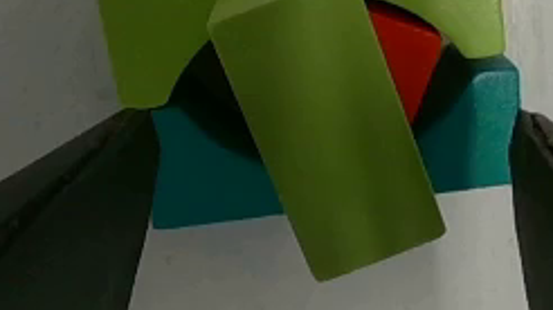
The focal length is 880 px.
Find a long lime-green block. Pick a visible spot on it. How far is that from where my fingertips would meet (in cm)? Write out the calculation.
Where the fingertips would meet: pixel (331, 133), depth ≈ 14.9 cm
Long lime-green block: pixel (295, 43), depth ≈ 14.4 cm
Ahead = object depth - fingertip depth = 14.4 - 14.9 = -0.5 cm
Right of the fingertips ≈ -0.6 cm
Down from the fingertips ≈ -1.5 cm
Straight-line distance = √(ahead² + right² + down²) = √((-0.5)² + (-0.6)² + (-1.5)²) = 1.7 cm
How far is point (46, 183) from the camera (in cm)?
10.7
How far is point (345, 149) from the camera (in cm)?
14.9
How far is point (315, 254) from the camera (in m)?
0.153
